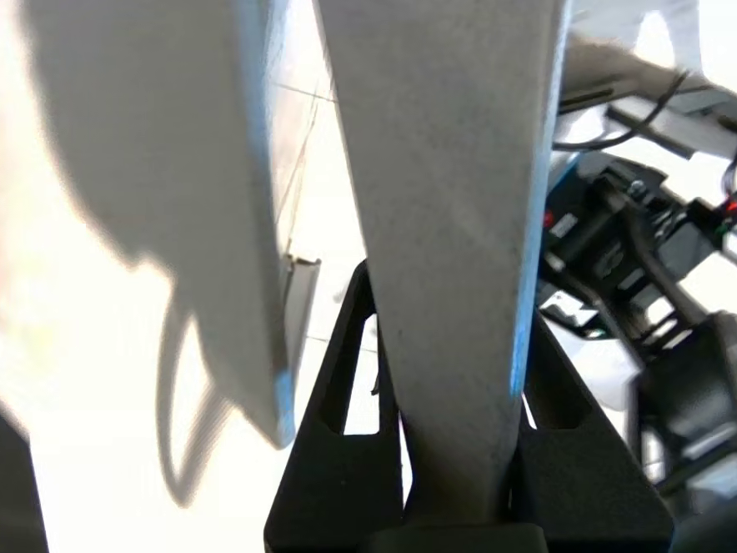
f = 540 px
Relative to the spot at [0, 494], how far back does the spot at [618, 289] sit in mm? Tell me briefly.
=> 336 mm more distance.
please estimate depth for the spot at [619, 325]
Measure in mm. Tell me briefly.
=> Approximately 842 mm.
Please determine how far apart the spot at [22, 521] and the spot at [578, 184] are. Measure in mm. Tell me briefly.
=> Somewhere around 833 mm.
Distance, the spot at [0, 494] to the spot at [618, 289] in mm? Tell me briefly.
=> The distance is about 877 mm.
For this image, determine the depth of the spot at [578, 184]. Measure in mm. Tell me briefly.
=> About 836 mm from the camera.
